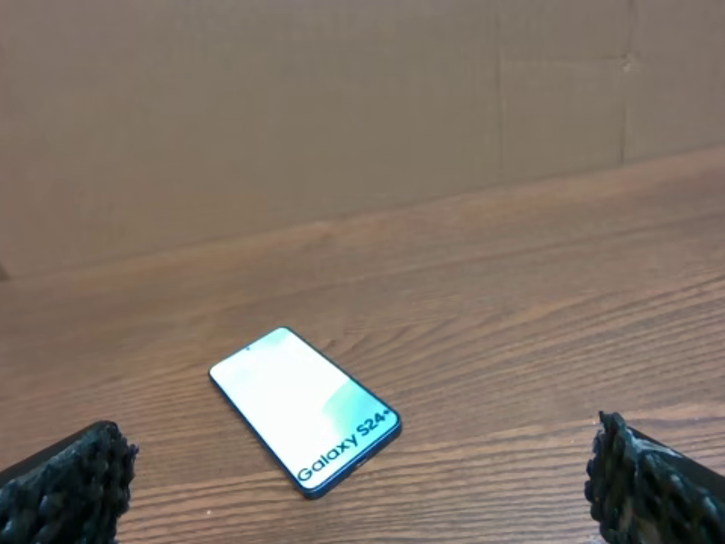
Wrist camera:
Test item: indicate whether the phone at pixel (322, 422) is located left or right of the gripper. Left
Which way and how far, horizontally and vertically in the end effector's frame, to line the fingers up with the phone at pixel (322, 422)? 2.7 centimeters to the left, 15.5 centimeters down
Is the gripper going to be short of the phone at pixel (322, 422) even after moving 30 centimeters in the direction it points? No
